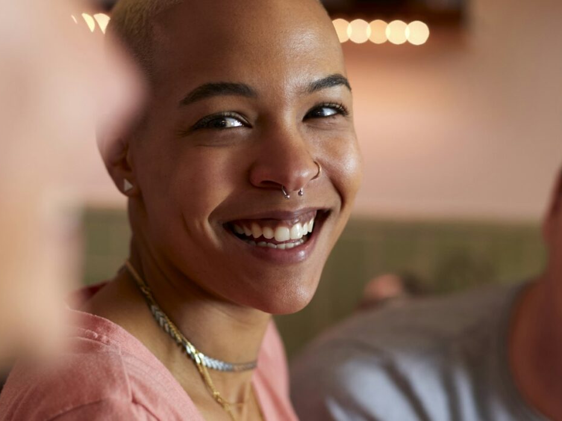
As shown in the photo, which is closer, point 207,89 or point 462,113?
point 207,89

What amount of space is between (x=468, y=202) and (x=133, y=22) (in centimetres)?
215

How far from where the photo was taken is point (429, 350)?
164 cm

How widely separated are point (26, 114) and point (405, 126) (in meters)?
2.69

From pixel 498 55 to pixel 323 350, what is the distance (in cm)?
145

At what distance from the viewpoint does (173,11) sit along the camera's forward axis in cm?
84

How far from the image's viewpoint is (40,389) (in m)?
0.71

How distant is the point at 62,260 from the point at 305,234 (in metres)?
0.63

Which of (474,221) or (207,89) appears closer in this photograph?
(207,89)

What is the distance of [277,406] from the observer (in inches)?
45.4

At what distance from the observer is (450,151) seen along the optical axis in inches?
113

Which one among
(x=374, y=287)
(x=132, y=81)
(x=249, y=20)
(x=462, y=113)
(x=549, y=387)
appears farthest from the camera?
(x=462, y=113)

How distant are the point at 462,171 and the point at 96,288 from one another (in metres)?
2.00

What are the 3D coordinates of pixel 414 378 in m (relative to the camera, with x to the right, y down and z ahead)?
(0.23, 0.29, 1.58)

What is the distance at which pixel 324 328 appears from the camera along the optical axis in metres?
2.44

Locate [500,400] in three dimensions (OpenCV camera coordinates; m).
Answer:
(0.38, 0.33, 1.61)

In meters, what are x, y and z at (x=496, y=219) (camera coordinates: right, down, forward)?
(0.58, 0.03, 2.51)

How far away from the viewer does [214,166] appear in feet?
2.68

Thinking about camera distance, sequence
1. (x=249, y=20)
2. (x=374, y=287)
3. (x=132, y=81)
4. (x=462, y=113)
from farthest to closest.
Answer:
1. (x=462, y=113)
2. (x=374, y=287)
3. (x=249, y=20)
4. (x=132, y=81)

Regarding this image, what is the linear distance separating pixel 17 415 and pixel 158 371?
14cm

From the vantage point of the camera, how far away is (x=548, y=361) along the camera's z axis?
161 cm

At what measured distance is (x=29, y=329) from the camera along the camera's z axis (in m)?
0.24
